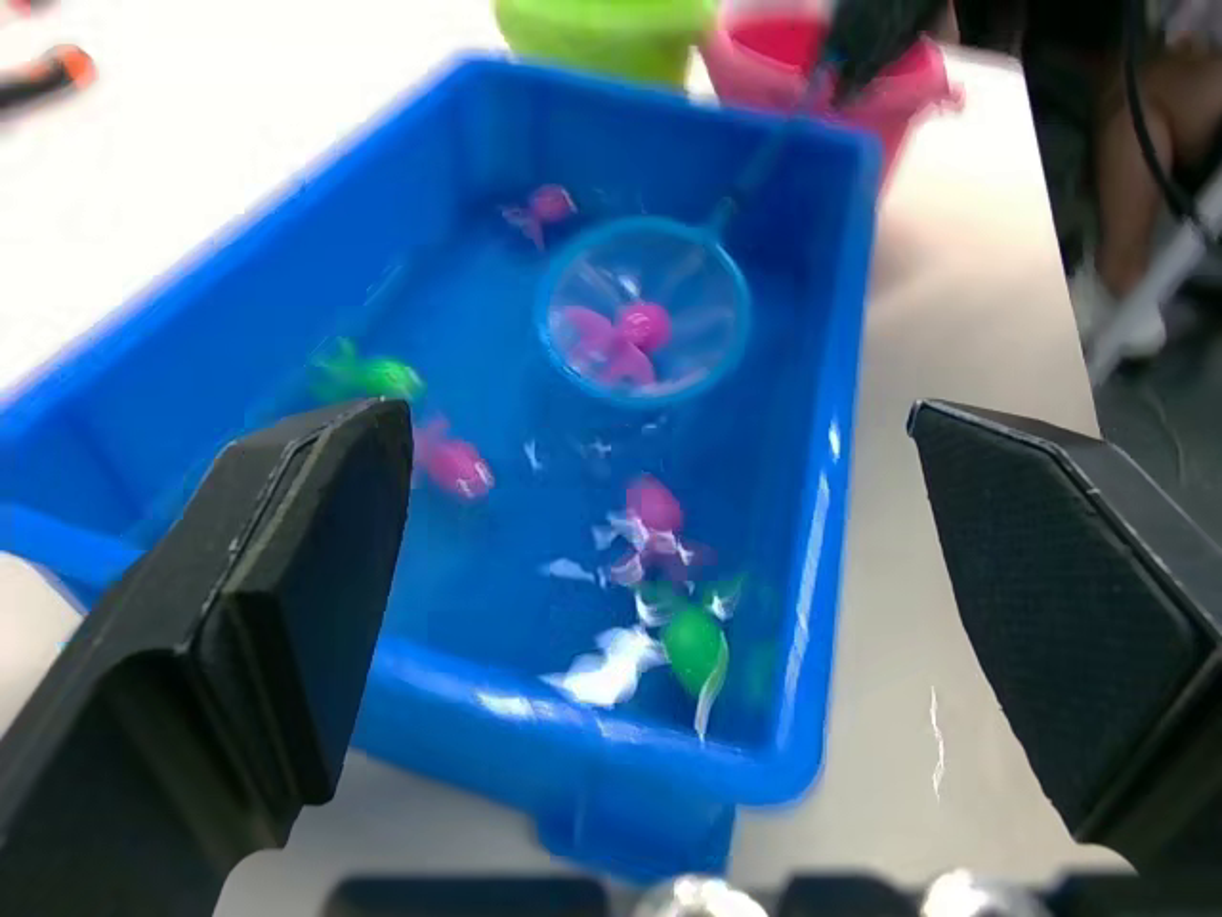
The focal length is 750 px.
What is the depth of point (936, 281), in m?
0.382
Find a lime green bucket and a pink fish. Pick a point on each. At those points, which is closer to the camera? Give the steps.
Lime green bucket: at (631, 39), depth ~ 33.4 cm
Pink fish: at (451, 463), depth ~ 23.8 cm
Comparison: 23.8 < 33.4
Answer: pink fish
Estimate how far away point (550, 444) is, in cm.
25.0
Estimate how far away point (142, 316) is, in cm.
19.8
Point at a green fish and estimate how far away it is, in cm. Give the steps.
Location: (350, 373)
Opposite edges: (317, 369), (413, 369)
Size in the image = 413 - 317 = 96 px
True size ~ 3.3 cm
Distance = focal length * true size / size in the image = 750 * 3.3 / 96 = 25.8 cm
